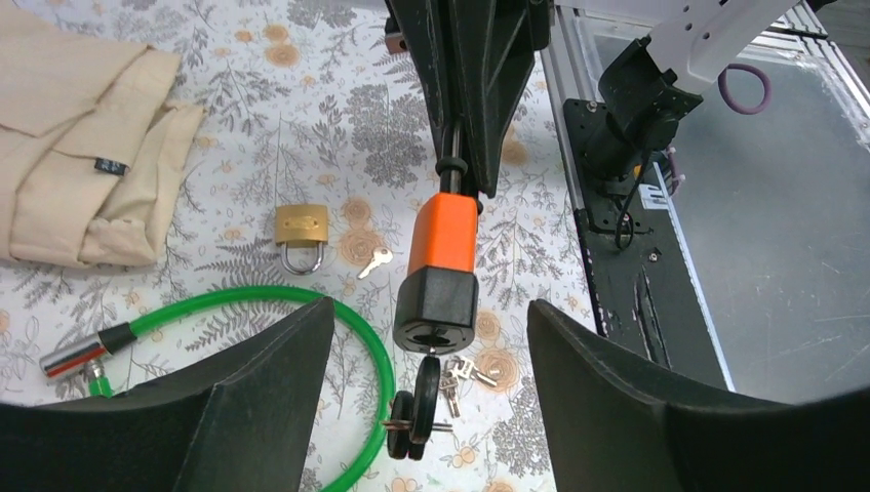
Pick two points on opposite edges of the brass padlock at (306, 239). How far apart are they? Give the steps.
Actual span ≈ 4.7 cm
Edge pixels: (275, 239), (327, 239)
Span in the image = 327 − 275 = 52 px
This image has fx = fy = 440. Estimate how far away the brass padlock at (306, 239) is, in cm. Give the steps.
Depth = focal length × actual span ÷ span in the image = 440 × 4.7 ÷ 52 = 39.8 cm
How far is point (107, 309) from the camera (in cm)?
36.4
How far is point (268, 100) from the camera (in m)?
0.499
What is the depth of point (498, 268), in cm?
45.2
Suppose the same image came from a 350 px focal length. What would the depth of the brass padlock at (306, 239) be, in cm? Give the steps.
Depth = focal length × actual span ÷ span in the image = 350 × 4.7 ÷ 52 = 31.6 cm
